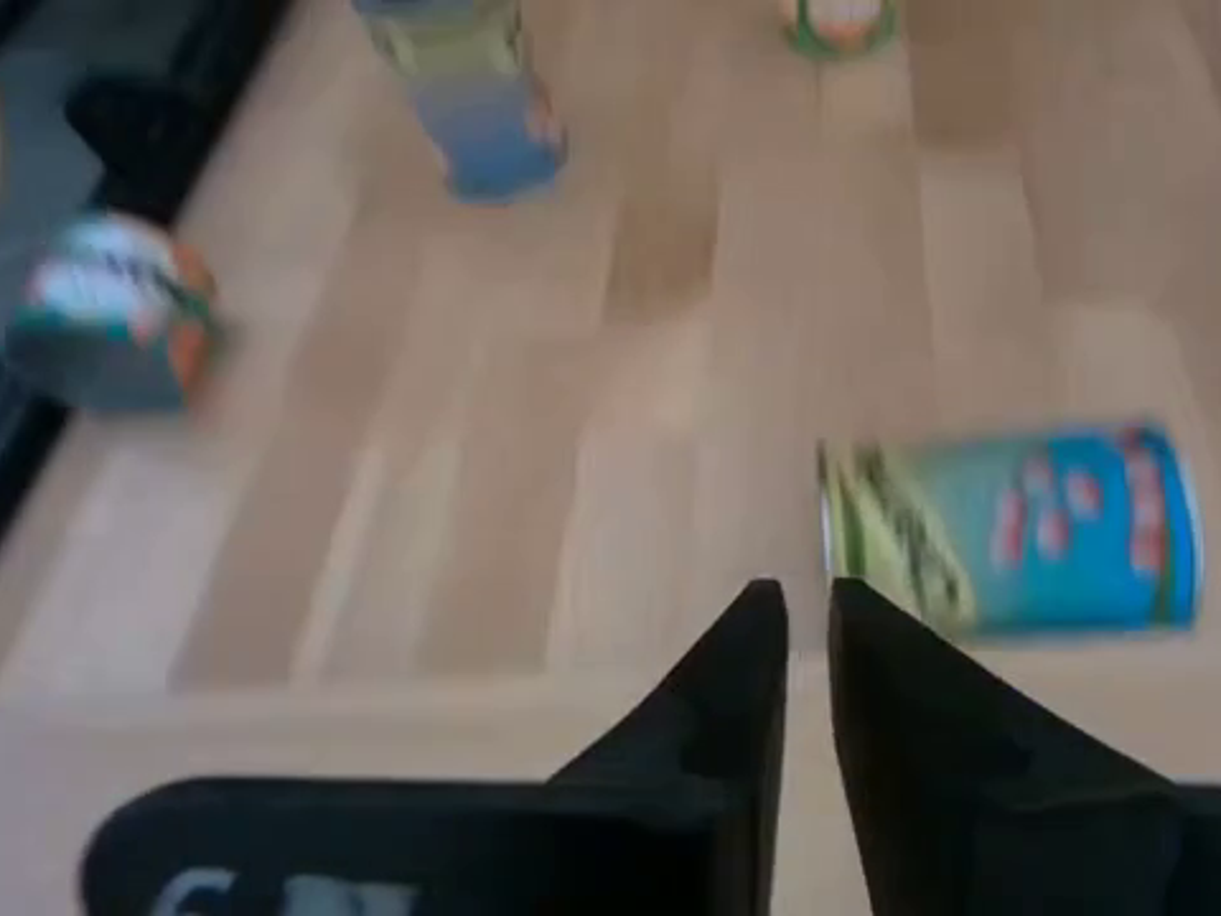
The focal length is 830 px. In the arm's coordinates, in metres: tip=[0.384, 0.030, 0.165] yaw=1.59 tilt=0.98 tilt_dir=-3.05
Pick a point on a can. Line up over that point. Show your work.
Can: pixel (1018, 533)
Going straight down, the gripper lands at: (818, 821)
Error right in the picture ≈ 0.058 m
Error up in the picture ≈ 0.065 m
Picture right, in the arm's axes = (cos(yaw), sin(yaw)) = (cos(1.59), sin(1.59)) = (-0.019, 1.000)
Picture up, in the arm's axes = (-sin(yaw), cos(yaw)) = (-1.000, -0.019)
Move = error right × picture right + error up × picture up = 0.058 × (-0.019, 1.000) + 0.065 × (-1.000, -0.019) = (-0.066, 0.057) m
New position = tip + move = (0.384, 0.030) + (-0.066, 0.057) = (0.318, 0.087) m
Distance to move = √((-0.066)² + 0.057²) = 0.087 m
Lined up to begin with (within 0.02 m)? 0.087 ≥ 0.02, so no
